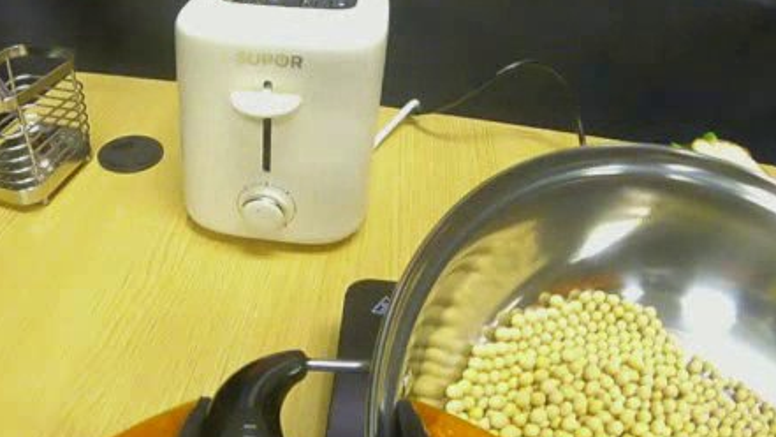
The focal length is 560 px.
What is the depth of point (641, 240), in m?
0.243
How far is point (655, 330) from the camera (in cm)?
23.1
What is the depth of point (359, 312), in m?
0.246
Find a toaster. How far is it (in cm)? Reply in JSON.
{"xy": [284, 27], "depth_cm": 26.5}
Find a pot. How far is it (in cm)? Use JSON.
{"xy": [658, 226], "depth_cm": 24.0}
